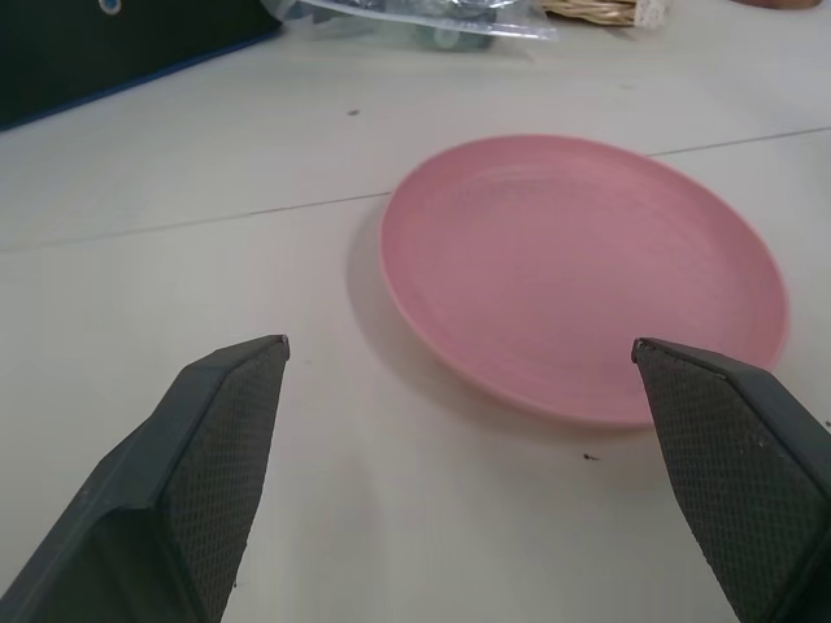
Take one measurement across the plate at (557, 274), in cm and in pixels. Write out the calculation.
Actual span: about 19.8 cm
Edge pixels: (381, 229), (786, 334)
Span in the image = sqrt((786 - 381)^2 + (334 - 229)^2) = 418 px
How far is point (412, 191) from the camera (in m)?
0.292
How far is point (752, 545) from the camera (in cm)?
6.8
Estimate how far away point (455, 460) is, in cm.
20.7
